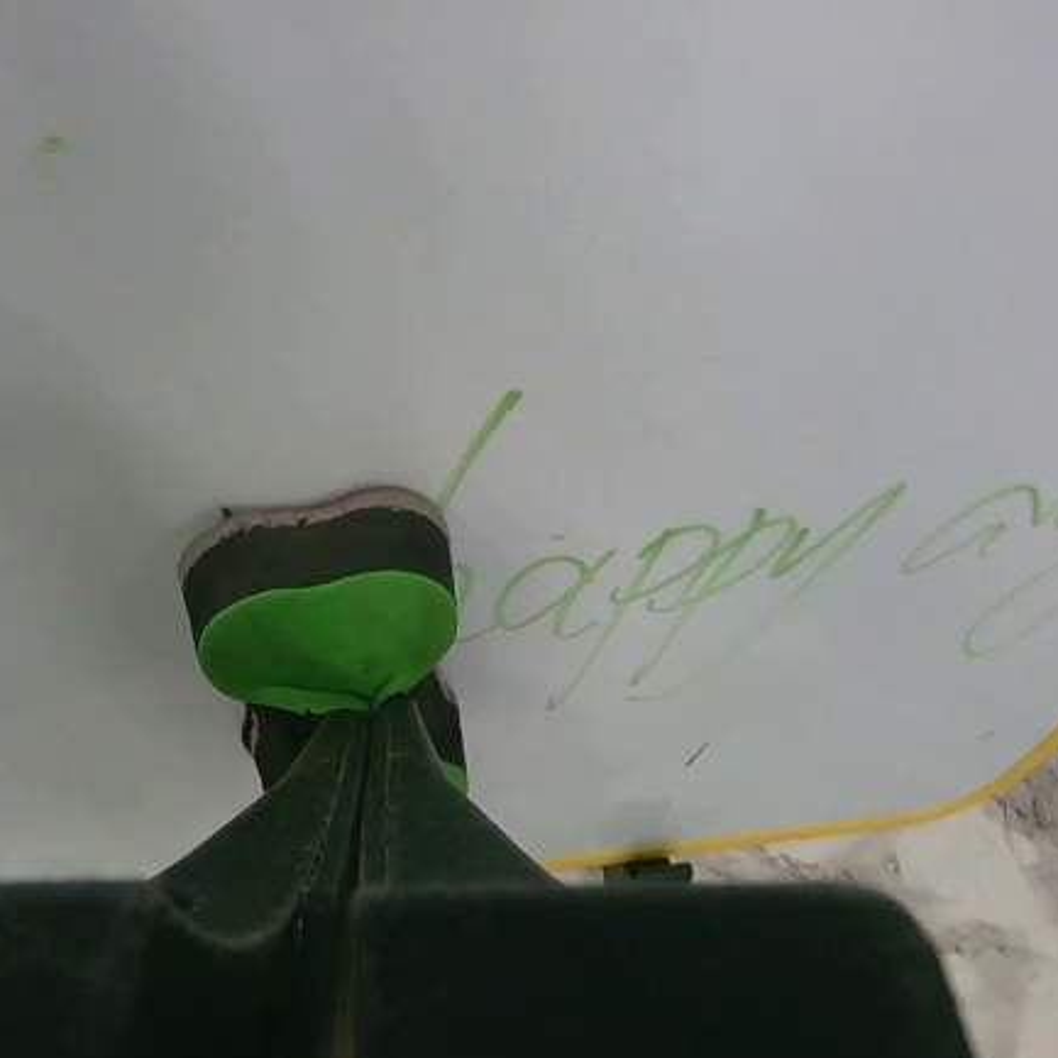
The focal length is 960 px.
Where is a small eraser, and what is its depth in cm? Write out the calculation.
Location: (323, 624)
Edges: (194, 628), (451, 584)
Size in pixels = sqrt((451 - 194)^2 + (628 - 584)^2) = 261 px
Physical size ≈ 3.6 cm
Depth = focal length * physical size / size in pixels = 960 * 3.6 / 261 = 13.2 cm
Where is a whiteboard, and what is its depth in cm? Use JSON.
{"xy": [360, 221], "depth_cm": 10.6}
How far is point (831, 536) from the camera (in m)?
0.162
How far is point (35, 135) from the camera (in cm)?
9.3
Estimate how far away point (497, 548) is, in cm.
15.1
